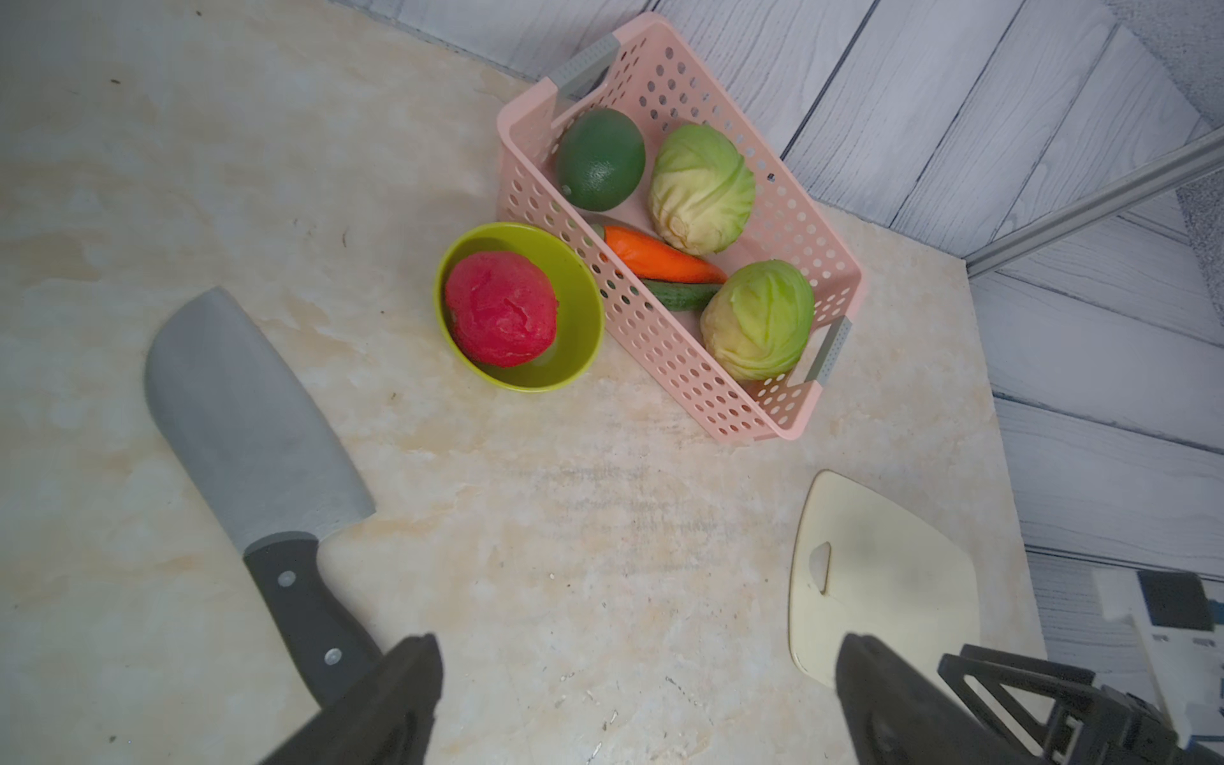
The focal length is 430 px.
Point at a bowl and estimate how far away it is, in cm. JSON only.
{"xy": [563, 362], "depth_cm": 31.0}
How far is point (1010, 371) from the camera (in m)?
0.650
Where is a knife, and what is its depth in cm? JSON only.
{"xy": [240, 421], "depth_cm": 24.4}
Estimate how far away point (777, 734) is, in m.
0.356
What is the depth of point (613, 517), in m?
0.331
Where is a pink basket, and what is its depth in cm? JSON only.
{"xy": [660, 86], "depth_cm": 38.7}
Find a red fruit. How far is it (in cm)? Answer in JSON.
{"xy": [499, 293], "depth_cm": 25.4}
